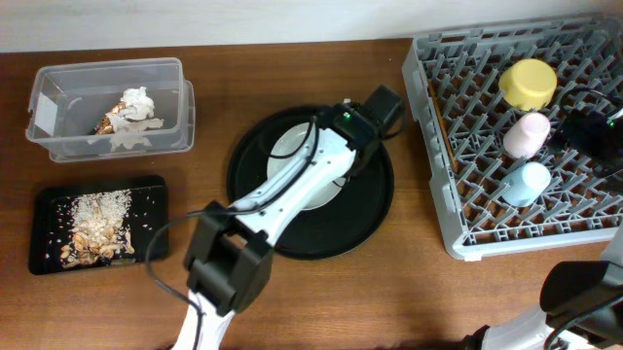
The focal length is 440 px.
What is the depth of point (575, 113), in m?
0.655
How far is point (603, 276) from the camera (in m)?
0.416
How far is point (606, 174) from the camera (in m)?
0.617
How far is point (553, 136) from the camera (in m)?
0.652
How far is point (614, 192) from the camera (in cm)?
65.3
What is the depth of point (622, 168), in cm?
60.6
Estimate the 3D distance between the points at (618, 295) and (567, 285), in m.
0.061
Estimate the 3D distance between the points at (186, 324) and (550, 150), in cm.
58.8
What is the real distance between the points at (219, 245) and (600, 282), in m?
0.403
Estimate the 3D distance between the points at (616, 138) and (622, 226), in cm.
15.8
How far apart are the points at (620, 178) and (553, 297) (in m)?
0.232
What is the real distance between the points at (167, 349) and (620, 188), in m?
0.715
